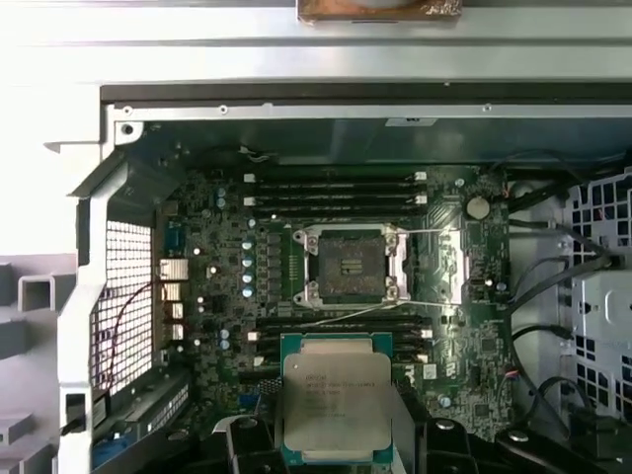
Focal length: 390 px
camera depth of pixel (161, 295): 32 cm.
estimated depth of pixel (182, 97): 20 cm.
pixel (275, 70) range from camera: 38 cm.
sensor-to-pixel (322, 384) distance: 16 cm.
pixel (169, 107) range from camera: 20 cm.
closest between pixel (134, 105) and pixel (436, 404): Pixel (134, 105).
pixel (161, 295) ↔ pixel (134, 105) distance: 17 cm.
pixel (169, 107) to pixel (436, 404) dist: 32 cm.
